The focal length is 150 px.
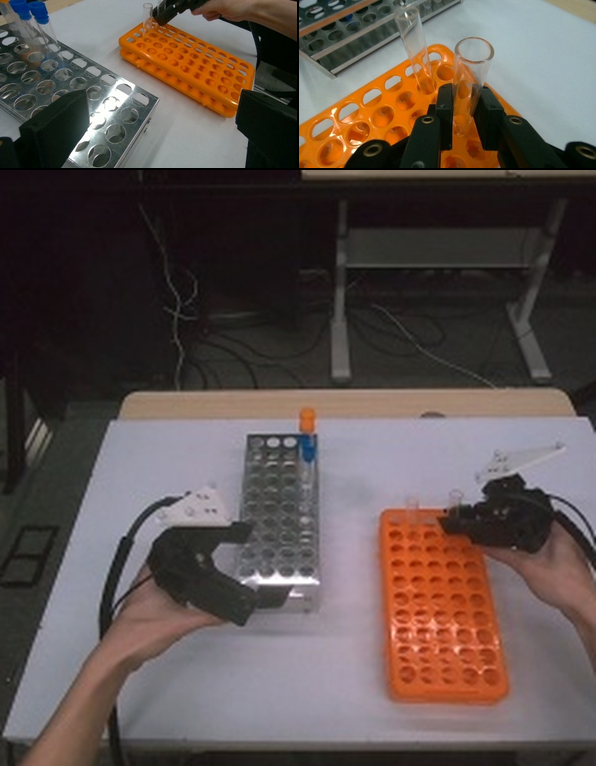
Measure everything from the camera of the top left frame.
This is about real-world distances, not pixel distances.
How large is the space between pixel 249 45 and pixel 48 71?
0.48 metres

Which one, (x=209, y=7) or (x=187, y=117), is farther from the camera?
(x=209, y=7)

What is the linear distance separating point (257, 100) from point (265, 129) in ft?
0.04

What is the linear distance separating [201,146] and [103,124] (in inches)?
6.20

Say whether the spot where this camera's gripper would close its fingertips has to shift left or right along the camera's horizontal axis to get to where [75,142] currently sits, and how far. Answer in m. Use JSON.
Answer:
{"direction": "left", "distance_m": 0.046}

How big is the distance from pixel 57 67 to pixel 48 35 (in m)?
0.04

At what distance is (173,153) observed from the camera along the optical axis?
0.709 ft

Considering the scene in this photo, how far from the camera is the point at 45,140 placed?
0.06m

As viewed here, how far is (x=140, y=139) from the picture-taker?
21.5cm

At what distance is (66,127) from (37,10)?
162 mm

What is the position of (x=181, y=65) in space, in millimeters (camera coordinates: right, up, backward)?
(56, 32, -260)

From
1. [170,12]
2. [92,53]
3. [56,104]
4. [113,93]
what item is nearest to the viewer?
[56,104]

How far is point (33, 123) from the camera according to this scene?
2.19 inches

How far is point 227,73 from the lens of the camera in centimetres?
27.6

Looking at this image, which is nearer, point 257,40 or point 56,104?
point 56,104

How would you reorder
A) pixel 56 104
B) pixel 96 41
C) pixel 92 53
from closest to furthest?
pixel 56 104 → pixel 92 53 → pixel 96 41

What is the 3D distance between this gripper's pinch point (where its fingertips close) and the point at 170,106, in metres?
0.16

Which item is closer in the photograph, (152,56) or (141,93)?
(141,93)

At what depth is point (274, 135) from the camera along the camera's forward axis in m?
0.07

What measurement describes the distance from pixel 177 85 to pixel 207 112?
0.07m

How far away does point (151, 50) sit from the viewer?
0.28 metres

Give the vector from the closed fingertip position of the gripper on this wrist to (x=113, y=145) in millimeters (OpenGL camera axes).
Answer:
(-42, -49, -25)

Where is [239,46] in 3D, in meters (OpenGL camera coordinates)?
(0.249, 0.104, -0.415)

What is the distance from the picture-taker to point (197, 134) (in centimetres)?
24.0

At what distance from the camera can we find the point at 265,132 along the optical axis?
6.8 centimetres

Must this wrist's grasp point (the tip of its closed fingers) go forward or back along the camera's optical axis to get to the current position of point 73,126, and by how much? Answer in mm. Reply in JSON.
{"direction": "back", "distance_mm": 41}

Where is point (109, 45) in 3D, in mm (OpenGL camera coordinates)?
(-86, 86, -337)
